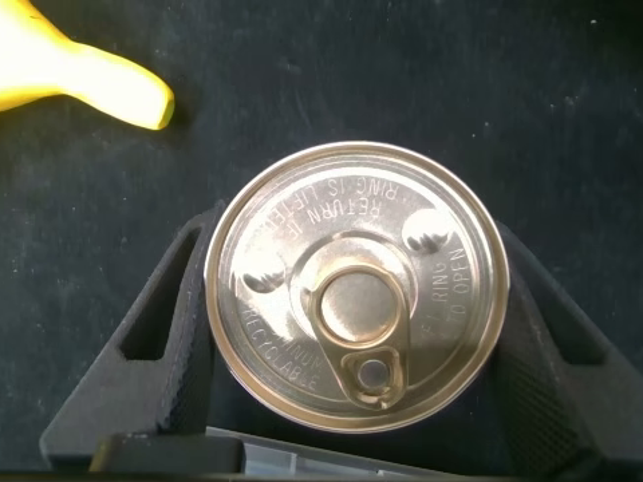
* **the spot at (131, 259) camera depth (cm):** 13
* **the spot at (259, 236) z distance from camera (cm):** 10
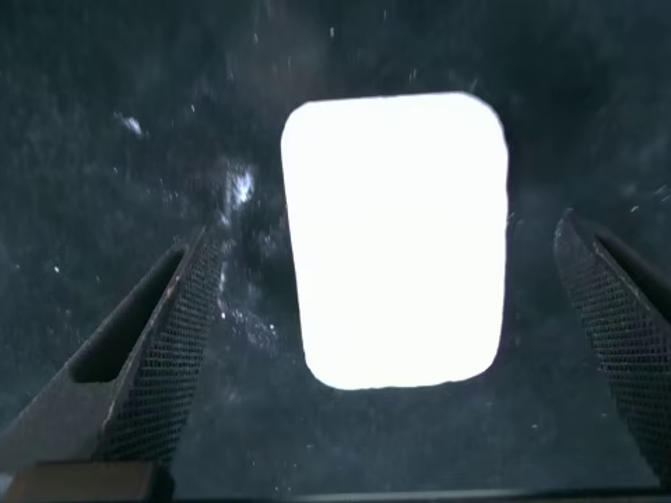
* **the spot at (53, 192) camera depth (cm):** 14
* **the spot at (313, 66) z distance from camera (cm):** 12
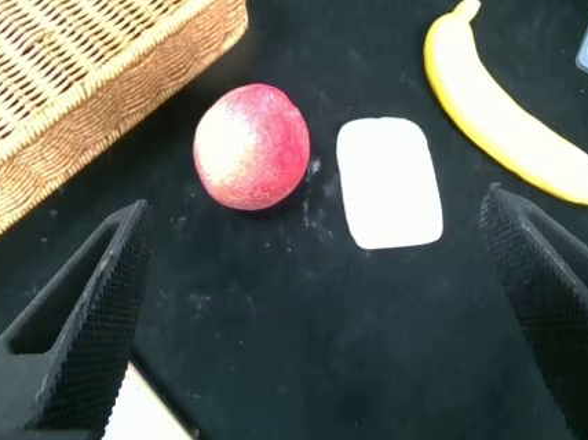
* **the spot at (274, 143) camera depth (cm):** 24
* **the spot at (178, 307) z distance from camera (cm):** 27
